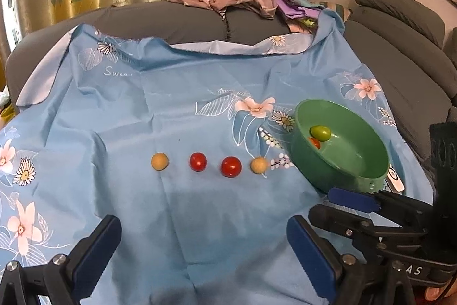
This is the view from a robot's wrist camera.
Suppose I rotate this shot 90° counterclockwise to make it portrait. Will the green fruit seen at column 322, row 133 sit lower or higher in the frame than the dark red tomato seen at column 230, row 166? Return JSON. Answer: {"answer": "higher"}
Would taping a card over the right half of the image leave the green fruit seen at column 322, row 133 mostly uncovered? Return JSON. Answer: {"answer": "no"}
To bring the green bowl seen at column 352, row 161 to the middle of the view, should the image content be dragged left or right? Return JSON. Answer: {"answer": "left"}
